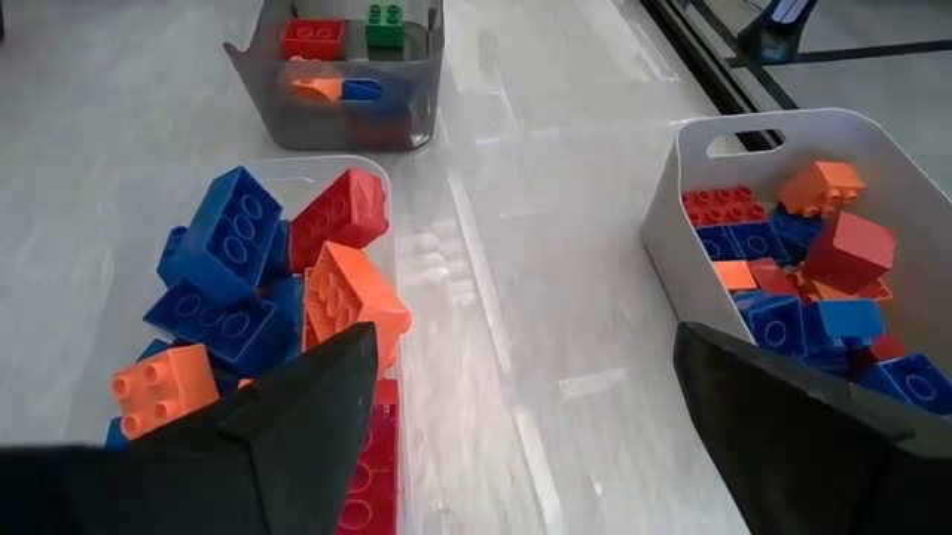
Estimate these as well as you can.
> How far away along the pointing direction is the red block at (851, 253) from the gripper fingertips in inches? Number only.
6.1
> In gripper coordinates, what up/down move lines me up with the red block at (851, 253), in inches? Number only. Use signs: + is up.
-1.1
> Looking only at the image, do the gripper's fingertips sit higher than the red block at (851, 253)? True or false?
False.
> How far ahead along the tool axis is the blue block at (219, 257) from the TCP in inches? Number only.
4.4
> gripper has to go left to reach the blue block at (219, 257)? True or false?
True.
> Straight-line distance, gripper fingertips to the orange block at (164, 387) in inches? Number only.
6.7
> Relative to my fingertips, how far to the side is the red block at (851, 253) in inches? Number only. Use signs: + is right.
+7.7
